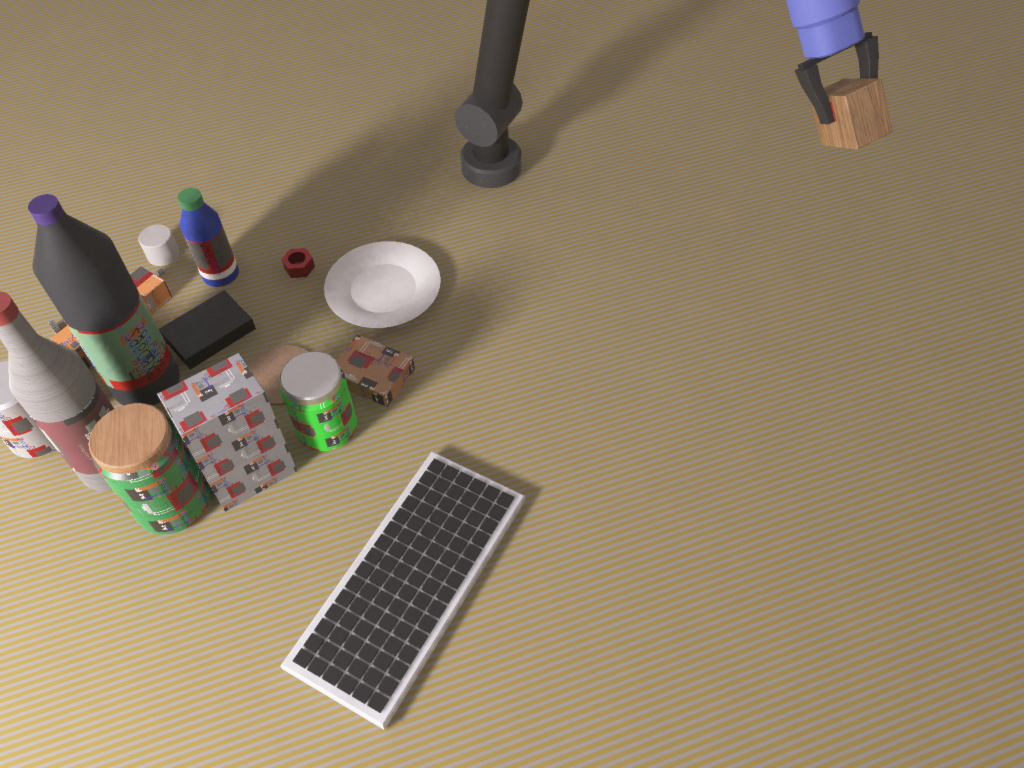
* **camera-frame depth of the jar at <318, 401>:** 1.04 m
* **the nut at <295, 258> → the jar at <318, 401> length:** 0.35 m
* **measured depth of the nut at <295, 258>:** 1.31 m
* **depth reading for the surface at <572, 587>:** 1.02 m
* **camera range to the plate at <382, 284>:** 1.28 m
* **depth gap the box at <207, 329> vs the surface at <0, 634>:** 0.22 m
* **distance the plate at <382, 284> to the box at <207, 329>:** 0.24 m
